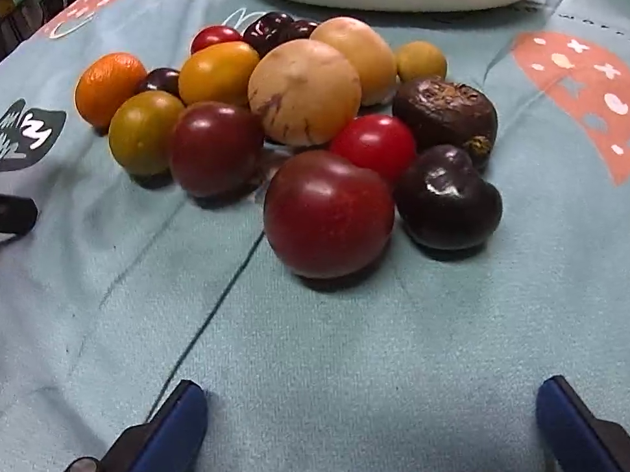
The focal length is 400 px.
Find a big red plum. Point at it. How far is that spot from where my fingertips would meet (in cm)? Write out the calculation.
Where the fingertips would meet: pixel (377, 380), depth ≈ 12.9 cm
Big red plum: pixel (327, 212), depth ≈ 10.6 cm
Forward = object depth - fingertip depth = 10.6 - 12.9 = -2.3 cm
Right of the fingertips ≈ -1.4 cm
Down from the fingertips ≈ -5.2 cm
Straight-line distance = √(forward² + right² + down²) = √((-2.3)² + (-1.4)² + (-5.2)²) = 5.9 cm
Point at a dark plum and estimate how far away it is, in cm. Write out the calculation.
Position in the image: (447, 197)
Edge pixels: (413, 163), (480, 246)
Apparent size = √((480 - 413)² + (246 - 163)²) = 107 px
Real size ≈ 3.4 cm
Distance = focal length · real size / apparent size = 400 · 3.4 / 107 = 12.7 cm
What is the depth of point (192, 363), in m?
0.115
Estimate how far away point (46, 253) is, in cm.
13.6
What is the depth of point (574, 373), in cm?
11.2
